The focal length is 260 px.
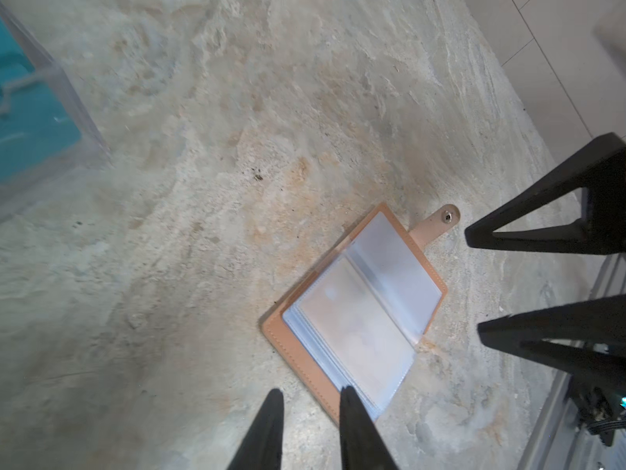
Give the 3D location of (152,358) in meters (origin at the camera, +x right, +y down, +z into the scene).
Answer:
(-0.089, 0.064, 0.141)

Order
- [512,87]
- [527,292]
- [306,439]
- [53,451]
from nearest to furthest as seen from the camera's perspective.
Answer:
1. [53,451]
2. [306,439]
3. [527,292]
4. [512,87]

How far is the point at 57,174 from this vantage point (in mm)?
149

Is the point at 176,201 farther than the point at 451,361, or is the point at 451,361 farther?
the point at 451,361

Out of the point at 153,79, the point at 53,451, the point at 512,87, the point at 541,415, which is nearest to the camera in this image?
the point at 53,451

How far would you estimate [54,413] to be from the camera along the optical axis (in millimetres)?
117

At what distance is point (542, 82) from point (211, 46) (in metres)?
0.646

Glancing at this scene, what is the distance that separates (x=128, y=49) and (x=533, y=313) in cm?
29.0

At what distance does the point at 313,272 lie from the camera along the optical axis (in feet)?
0.658

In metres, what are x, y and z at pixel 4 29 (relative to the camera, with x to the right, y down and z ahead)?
(-0.134, -0.084, 0.118)

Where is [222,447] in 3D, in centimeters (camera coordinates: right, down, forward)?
(-5.1, 11.3, 14.2)

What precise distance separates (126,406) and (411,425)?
7.77 inches

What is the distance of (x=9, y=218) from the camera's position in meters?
0.134

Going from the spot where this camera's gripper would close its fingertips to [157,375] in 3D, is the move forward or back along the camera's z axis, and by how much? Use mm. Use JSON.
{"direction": "forward", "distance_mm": 48}

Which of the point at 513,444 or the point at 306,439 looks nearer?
the point at 306,439

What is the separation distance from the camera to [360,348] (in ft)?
0.610

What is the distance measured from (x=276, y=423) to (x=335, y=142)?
0.763ft

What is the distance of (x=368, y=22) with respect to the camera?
36.0 centimetres

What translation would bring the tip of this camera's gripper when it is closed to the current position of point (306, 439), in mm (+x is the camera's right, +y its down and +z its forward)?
(-2, 68, 72)

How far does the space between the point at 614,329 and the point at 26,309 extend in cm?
25.1

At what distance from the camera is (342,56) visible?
310mm

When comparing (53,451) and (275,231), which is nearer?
(53,451)

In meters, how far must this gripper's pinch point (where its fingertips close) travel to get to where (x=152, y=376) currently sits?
0.099

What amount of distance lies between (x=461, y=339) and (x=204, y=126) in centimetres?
29.2

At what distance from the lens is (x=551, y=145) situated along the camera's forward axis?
556mm

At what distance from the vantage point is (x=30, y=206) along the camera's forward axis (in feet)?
0.457

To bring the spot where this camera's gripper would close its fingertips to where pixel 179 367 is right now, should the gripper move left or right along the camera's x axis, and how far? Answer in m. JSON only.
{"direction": "left", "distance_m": 0.074}
